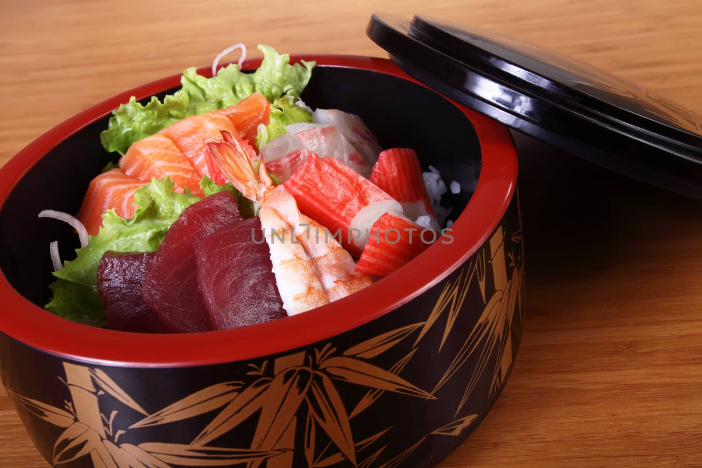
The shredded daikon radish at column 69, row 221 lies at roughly 40.7 centimeters from the camera.
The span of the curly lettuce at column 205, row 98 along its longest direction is 10.6 centimeters.
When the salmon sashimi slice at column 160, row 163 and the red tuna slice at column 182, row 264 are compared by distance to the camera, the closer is the red tuna slice.
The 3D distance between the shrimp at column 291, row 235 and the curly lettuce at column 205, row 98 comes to 14.3 centimeters.
